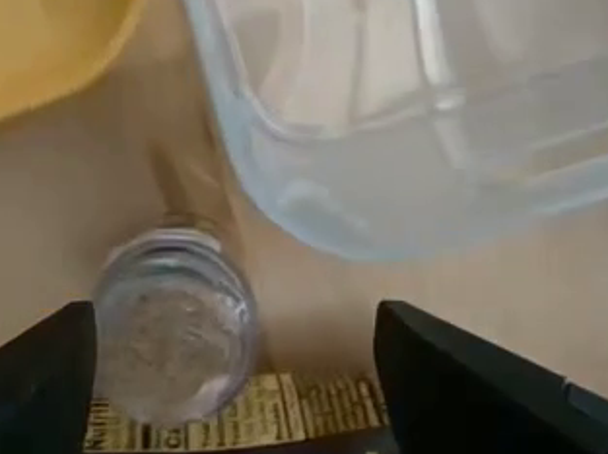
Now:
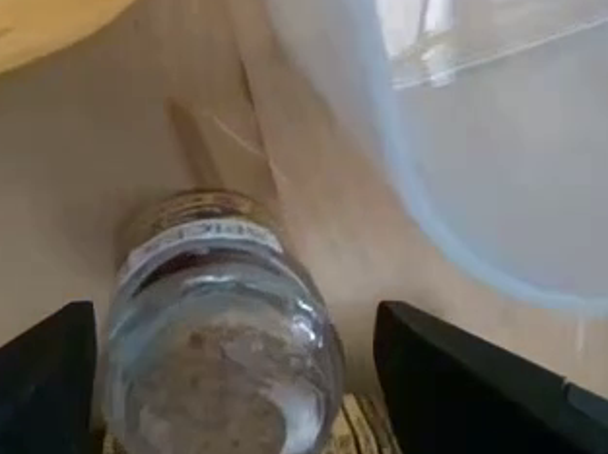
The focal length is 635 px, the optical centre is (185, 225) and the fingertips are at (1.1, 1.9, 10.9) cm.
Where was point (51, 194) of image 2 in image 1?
[58, 217]
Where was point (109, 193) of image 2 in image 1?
[103, 216]
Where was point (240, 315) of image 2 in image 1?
[177, 284]
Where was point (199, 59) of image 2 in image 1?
[173, 117]
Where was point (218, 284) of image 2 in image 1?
[164, 264]
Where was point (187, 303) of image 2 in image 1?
[138, 276]
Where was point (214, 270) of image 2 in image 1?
[163, 256]
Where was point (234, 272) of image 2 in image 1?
[177, 257]
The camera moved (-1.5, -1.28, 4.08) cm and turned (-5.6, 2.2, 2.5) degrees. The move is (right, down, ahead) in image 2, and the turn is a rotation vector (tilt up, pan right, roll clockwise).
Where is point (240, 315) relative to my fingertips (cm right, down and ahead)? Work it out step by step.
In image 1: (177, 284)
Lens distortion: small
Without the rotation = (177, 284) rotated by (5.6, -2.2, -2.5) degrees = (154, 223)
Shift in y = 223 − 315 = -92 px
Pixels from centre = 223 − 225 = -2 px
Depth = (focal length × move down − pixels from centre × move ahead) / shift = (635 × (-1.28) − (-2) × 4.08) / (-92) = (-812.8 − (-8.16)) / (-92) = -804.64 / (-92) = 8.7 cm
Right of the camera = (x − centre x) × depth / focal length = (240 − 185) × 8.7 / 635 = 0.8 cm
Down from the camera = (y − centre y) × depth / focal length = (315 − 225) × 8.7 / 635 = 1.2 cm
From the fingertips = (right, down, depth) − fingertips = (0.8, 1.2, 8.7) − (1.1, 1.9, 10.9) = (-0.3, -0.7, -2.2) cm
Would closing now pinch that exact spot? maybe
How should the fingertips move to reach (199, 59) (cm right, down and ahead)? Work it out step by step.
In image 1: (173, 117)
Lens distortion: small
Without the rotation = (173, 117) rotated by (5.6, -2.2, -2.5) degrees = (142, 53)
Shift in x = 142 − 199 = -57 px
Pixels from centre = 142 − 185 = -43 px
Depth = (focal length × move right − pixels from centre × move ahead) / shift = (635 × (-1.5) − (-43) × 4.08) / (-57) = (-952.5 − (-175.44)) / (-57) = -777.06 / (-57) = 13.6 cm
Right of the camera = (x − centre x) × depth / focal length = (199 − 185) × 13.6 / 635 = 0.3 cm
Down from the camera = (y − centre y) × depth / focal length = (59 − 225) × 13.6 / 635 = -3.6 cm
From the fingertips = (right, down, depth) − fingertips = (0.3, -3.6, 13.6) − (1.1, 1.9, 10.9) = (-0.8, -5.5, 2.7) cm
Would closing now pinch that exact spot? no
